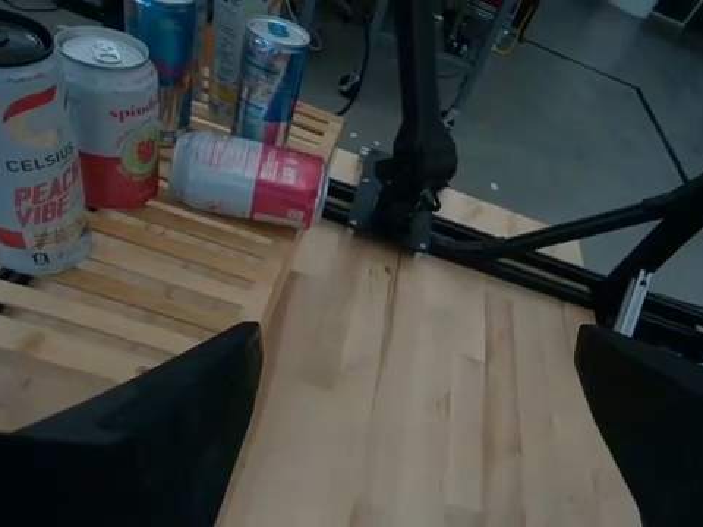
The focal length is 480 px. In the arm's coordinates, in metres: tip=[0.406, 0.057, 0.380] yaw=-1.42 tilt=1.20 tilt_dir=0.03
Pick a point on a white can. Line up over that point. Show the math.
White can: pixel (6, 135)
Where the gripper would land: below the picture
Gap right in the picture ≈ -0.192 m
Gap up in the picture ≈ 0.158 m
Picture right, in the arm's axes = (cos(yaw), sin(yaw)) = (cos(-1.42), sin(-1.42)) = (0.150, -0.989)
Picture up, in the arm's axes = (-sin(yaw), cos(yaw)) = (0.989, 0.150)
Move = gap right × picture right + gap up × picture up = -0.192 × (0.150, -0.989) + 0.158 × (0.989, 0.150) = (0.127, 0.214) m
Target = tip + move = (0.406, 0.057) + (0.127, 0.214) = (0.533, 0.271) m
Distance to move = √(0.127² + 0.214²) = 0.249 m
Lined up before the move (within 0.02 m)? 0.249 ≥ 0.02, so no
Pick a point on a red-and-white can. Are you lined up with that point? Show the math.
Red-and-white can: pixel (114, 100)
Where the gripper would land: below the picture
Gap right in the picture ≈ -0.172 m
Gap up in the picture ≈ 0.238 m
Picture right, in the arm's axes = (cos(yaw), sin(yaw)) = (cos(-1.42), sin(-1.42)) = (0.150, -0.989)
Picture up, in the arm's axes = (-sin(yaw), cos(yaw)) = (0.989, 0.150)
Move = gap right × picture right + gap up × picture up = -0.172 × (0.150, -0.989) + 0.238 × (0.989, 0.150) = (0.210, 0.206) m
Target = tip + move = (0.406, 0.057) + (0.210, 0.206) = (0.616, 0.263) m
Distance to move = √(0.210² + 0.206²) = 0.294 m
Lined up (within 0.02 m)? 0.294 ≥ 0.02, so no
